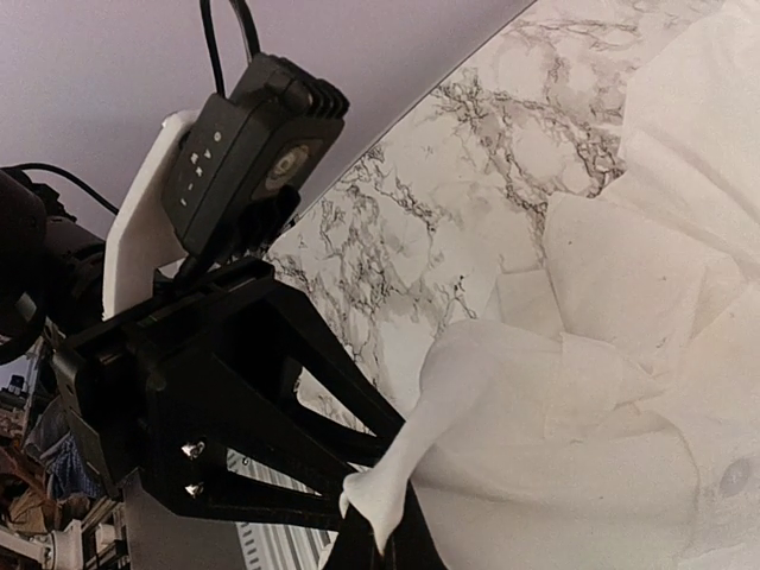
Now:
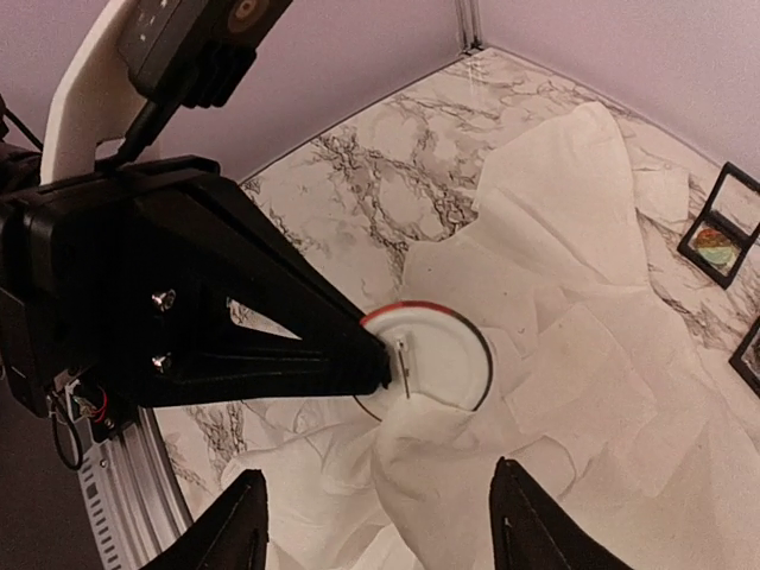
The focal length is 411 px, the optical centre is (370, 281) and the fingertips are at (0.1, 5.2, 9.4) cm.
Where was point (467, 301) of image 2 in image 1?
[616, 288]
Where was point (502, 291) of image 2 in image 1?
[661, 274]
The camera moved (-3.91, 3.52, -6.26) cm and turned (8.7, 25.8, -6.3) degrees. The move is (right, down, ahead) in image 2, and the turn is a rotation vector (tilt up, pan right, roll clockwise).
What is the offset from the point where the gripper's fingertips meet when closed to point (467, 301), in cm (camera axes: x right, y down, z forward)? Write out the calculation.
In image 1: (616, 288)
Lens distortion: too large to triangulate
Estimated depth: about 32.5 cm
Right of the camera = (x - centre x) * depth / focal length = (467 - 370) * 32.5 / 411 = 7.7 cm
Down from the camera = (y - centre y) * depth / focal length = (301 - 281) * 32.5 / 411 = 1.6 cm
Offset = (right, down, depth) - fingertips = (7.7, 1.6, 32.5) - (0.1, 5.2, 9.4) = (7.6, -3.6, 23.1) cm
Between the fingers? no
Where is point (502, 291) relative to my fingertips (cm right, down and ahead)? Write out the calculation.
In image 1: (661, 274)
Lens distortion: too large to triangulate
Estimated depth: about 31.7 cm
Right of the camera: about 10.6 cm
Down from the camera: about 0.8 cm
Offset = (right, down, depth) - fingertips = (10.6, 0.8, 31.7) - (0.1, 5.2, 9.4) = (10.5, -4.4, 22.3) cm
Between the fingers? no
